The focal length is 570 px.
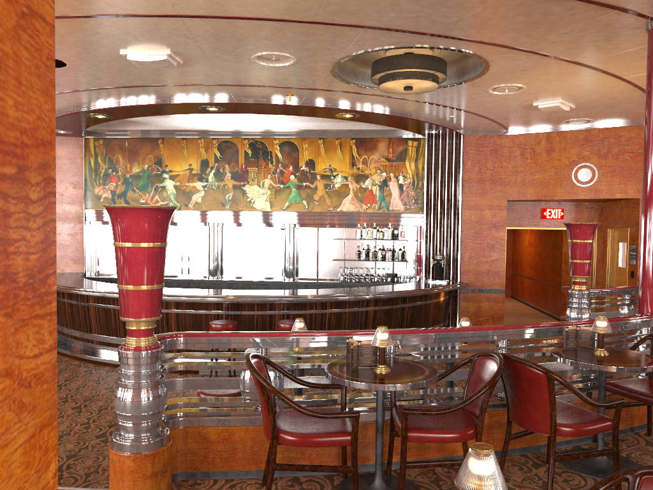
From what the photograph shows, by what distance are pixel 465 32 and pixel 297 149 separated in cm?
563

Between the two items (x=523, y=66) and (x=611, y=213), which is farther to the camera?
(x=611, y=213)

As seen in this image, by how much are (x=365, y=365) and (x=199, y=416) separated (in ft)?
3.48

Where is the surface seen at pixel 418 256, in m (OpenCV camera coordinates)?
(1.64, 0.07, 10.11)

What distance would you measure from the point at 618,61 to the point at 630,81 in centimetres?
89

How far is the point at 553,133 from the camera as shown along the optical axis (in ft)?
30.3

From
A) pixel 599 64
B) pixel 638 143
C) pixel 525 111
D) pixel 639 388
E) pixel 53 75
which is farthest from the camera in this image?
pixel 638 143

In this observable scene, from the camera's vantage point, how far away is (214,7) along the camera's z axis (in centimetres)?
436

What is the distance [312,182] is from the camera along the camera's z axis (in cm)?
1020

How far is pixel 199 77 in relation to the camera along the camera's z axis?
6391mm

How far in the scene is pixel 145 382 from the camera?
9.92 feet

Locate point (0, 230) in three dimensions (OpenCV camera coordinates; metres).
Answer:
(-0.48, -0.03, 0.83)

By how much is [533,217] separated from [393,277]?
2.72 metres

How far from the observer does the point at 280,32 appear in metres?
4.90

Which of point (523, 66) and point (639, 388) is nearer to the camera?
point (639, 388)

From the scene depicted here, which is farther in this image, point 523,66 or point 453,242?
point 453,242

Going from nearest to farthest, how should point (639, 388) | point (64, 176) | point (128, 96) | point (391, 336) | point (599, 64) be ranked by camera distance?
point (391, 336), point (639, 388), point (599, 64), point (128, 96), point (64, 176)

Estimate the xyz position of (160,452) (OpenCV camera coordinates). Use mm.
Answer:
(-894, 1071, 3043)

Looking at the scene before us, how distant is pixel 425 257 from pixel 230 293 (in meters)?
3.93

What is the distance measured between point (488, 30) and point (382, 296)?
3.89 metres

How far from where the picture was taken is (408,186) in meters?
10.1

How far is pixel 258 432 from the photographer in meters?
3.42

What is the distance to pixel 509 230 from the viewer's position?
1638 centimetres
